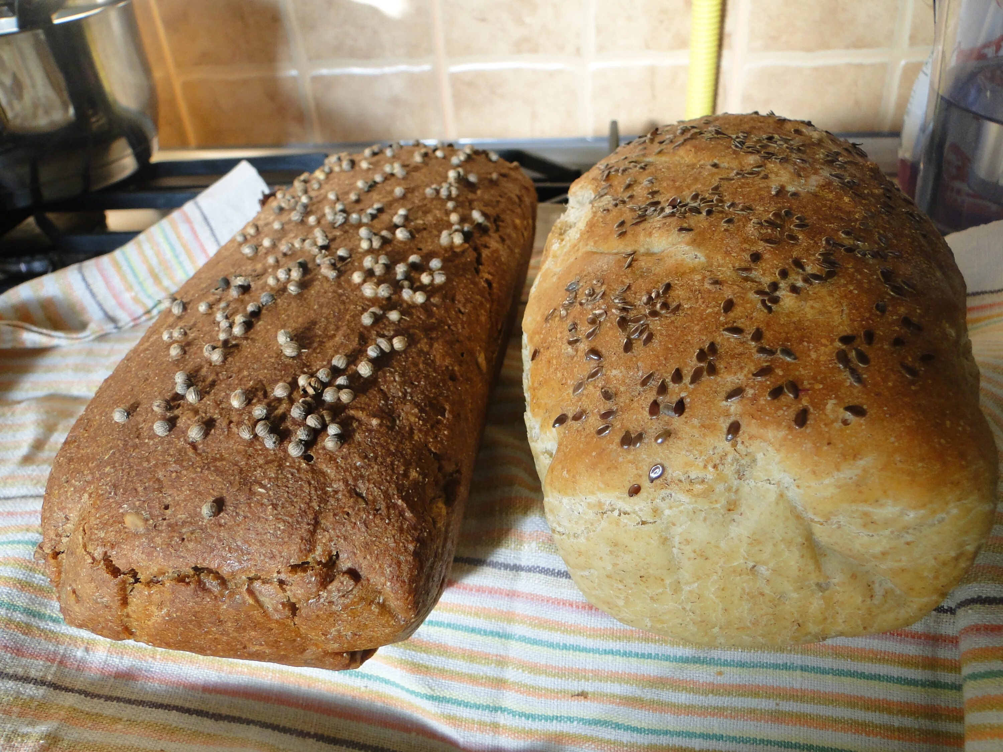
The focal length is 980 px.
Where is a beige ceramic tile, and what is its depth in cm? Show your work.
Location: (819, 93)
Opposite edges: (744, 88), (881, 98)
Size in pixels = √((881 − 744)² + (98 − 88)²) = 137 px
Real size ≈ 9.5 cm
Distance from the camera = focal length × real size / size in pixels = 980 × 9.5 / 137 = 68.0 cm
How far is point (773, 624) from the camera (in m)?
0.369
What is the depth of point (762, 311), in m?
0.364
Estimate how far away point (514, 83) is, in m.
0.716
